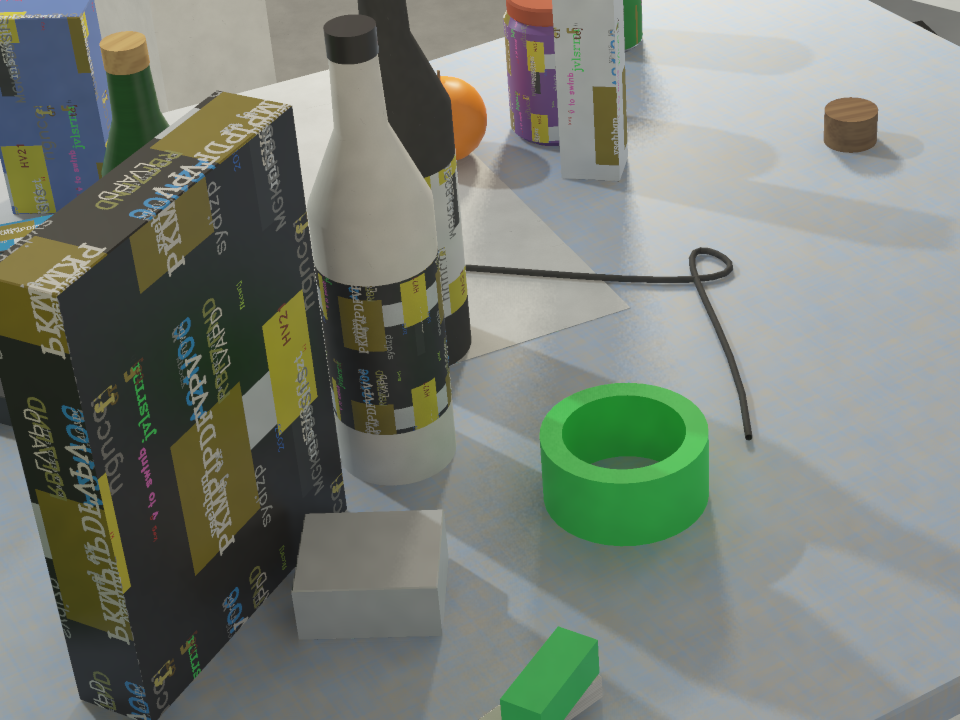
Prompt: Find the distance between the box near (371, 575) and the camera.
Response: Somewhere near 115.2 cm.

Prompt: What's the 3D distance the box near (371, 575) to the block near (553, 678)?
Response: Approximately 14.0 cm.

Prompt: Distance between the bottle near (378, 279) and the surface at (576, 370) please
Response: Roughly 22.5 cm in a straight line.

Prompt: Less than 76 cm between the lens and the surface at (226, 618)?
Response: no

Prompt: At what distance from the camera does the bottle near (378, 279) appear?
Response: 119.4 cm or so.

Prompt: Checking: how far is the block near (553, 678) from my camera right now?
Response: It's about 106.6 cm away.

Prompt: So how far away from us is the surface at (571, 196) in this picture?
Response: It's about 156.8 cm away.

